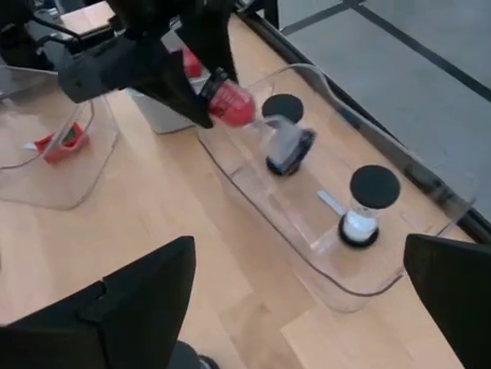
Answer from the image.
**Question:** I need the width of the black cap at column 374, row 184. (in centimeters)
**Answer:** 4.5 cm

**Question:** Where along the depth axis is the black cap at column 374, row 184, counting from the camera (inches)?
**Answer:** 12.9 in

